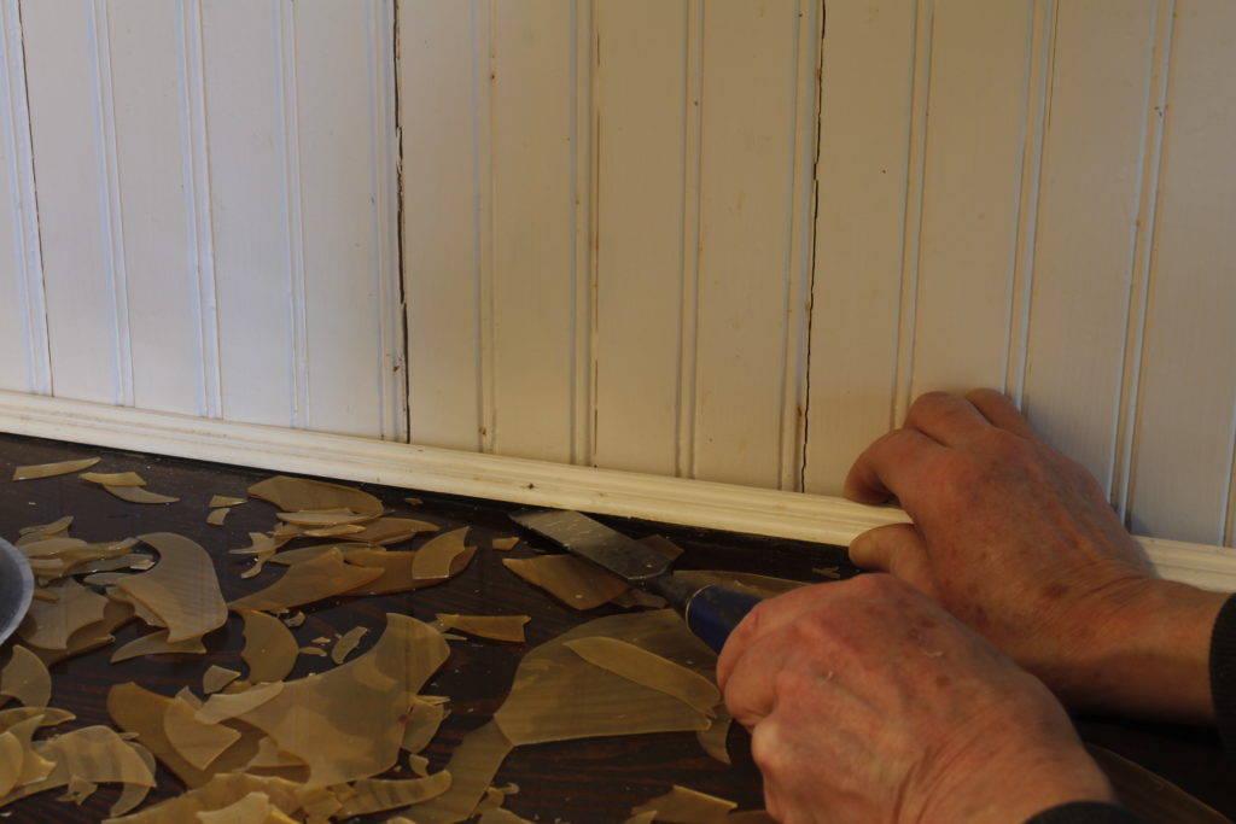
Q: Tell me how far into the scene the putty knife at (641, 571) sits, measured from the camera. (in mm) Use a full sentence.
A: The scene depth at the putty knife at (641, 571) is 522 mm.
